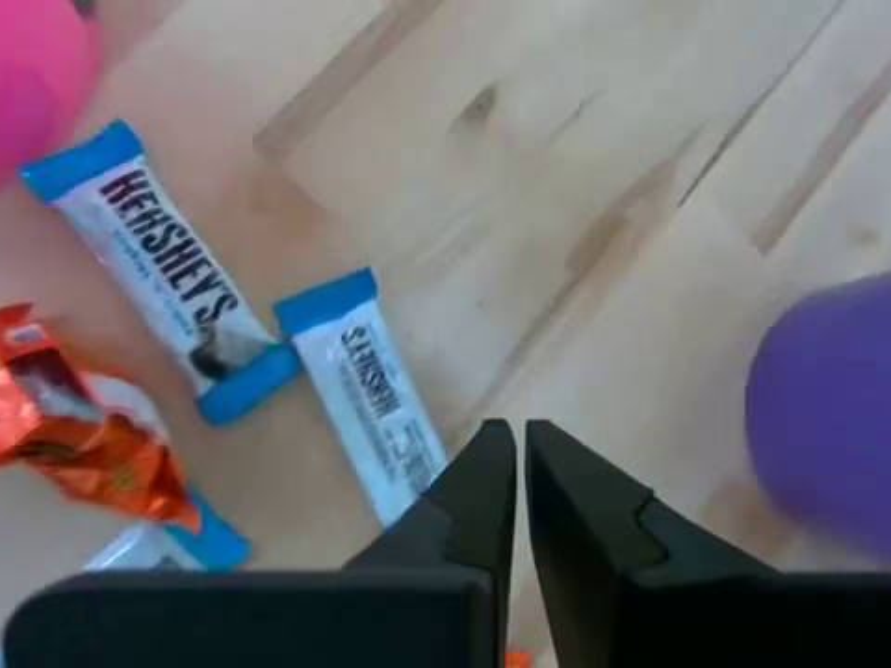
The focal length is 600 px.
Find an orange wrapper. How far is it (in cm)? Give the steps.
Location: (62, 418)
Edges: (65, 493), (114, 371)
Span in pixels = √((114 - 65)² + (493 - 371)²) = 131 px
Real span ≈ 3.6 cm
Depth = focal length · real span / span in pixels = 600 · 3.6 / 131 = 16.5 cm
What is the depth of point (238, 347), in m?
0.189
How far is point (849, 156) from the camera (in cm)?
26.3
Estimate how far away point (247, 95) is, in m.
0.198
